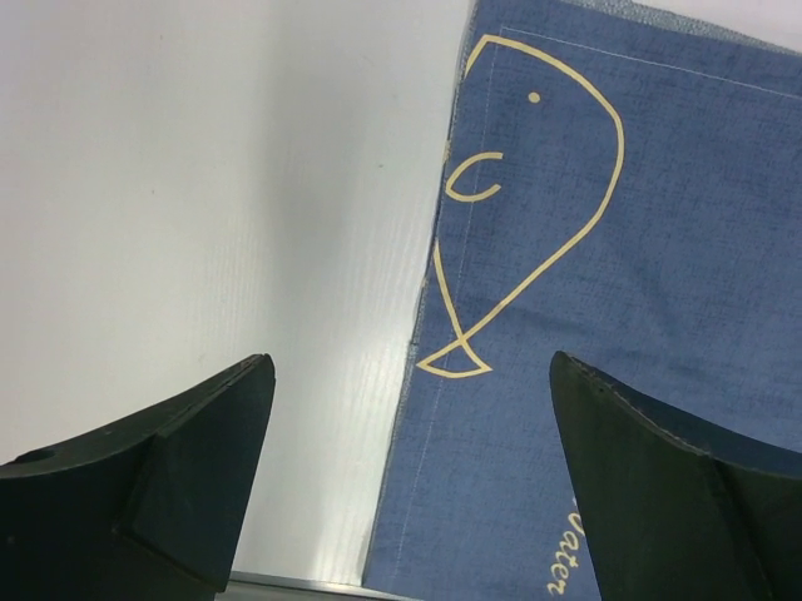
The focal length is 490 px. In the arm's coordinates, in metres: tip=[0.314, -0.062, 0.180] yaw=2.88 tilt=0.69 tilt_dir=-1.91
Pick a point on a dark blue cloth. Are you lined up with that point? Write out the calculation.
Dark blue cloth: pixel (674, 293)
Spot straight below the gripper: (396, 284)
Gap right in the picture ≈ 0.181 m
Gap up in the picture ≈ -0.007 m
Picture right, in the arm's axes = (cos(yaw), sin(yaw)) = (cos(2.88), sin(2.88)) = (-0.966, 0.259)
Picture up, in the arm's axes = (-sin(yaw), cos(yaw)) = (-0.259, -0.966)
Move = gap right × picture right + gap up × picture up = 0.181 × (-0.966, 0.259) + (-0.007) × (-0.259, -0.966) = (-0.173, 0.054) m
New position = tip + move = (0.314, -0.062) + (-0.173, 0.054) = (0.141, -0.008) m
Length of the move = √((-0.173)² + 0.054²) = 0.181 m
Lined up (within 0.02 m)? 0.181 ≥ 0.02, so no
